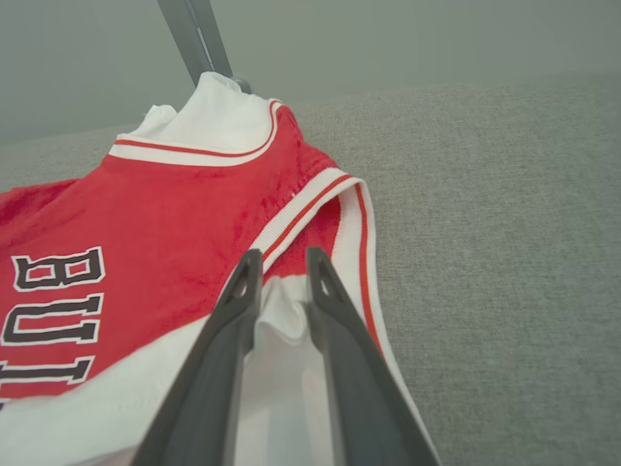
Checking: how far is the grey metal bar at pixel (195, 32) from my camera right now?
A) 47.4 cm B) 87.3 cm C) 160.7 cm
A) 47.4 cm
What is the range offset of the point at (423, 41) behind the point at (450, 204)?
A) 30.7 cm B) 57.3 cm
A) 30.7 cm
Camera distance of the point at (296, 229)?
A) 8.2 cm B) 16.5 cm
B) 16.5 cm
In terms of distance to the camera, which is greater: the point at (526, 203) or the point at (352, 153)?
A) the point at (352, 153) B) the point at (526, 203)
A) the point at (352, 153)
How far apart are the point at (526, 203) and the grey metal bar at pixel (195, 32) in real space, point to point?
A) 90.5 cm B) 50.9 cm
B) 50.9 cm
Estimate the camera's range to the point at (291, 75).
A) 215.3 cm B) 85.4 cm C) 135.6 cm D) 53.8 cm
D) 53.8 cm
